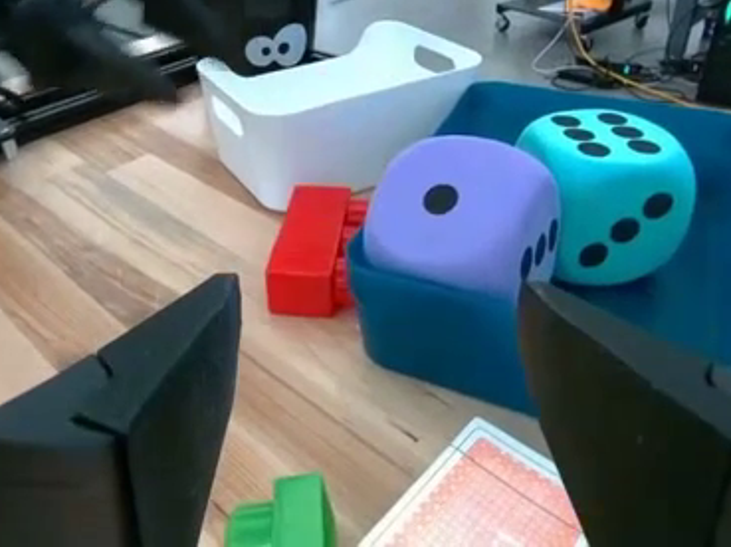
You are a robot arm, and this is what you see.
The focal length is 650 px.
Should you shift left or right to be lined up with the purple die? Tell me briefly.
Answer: Relative to my fingers, the purple die is on my right.
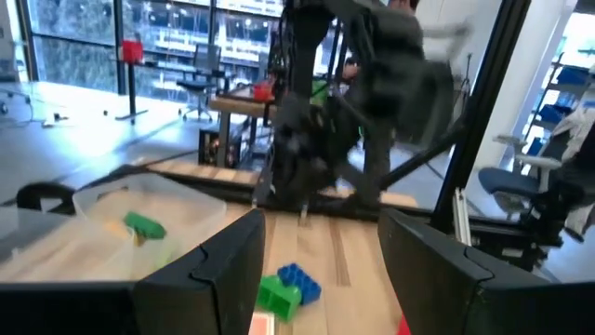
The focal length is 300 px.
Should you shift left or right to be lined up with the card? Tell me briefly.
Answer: Relative to my fingers, the card is on my left.
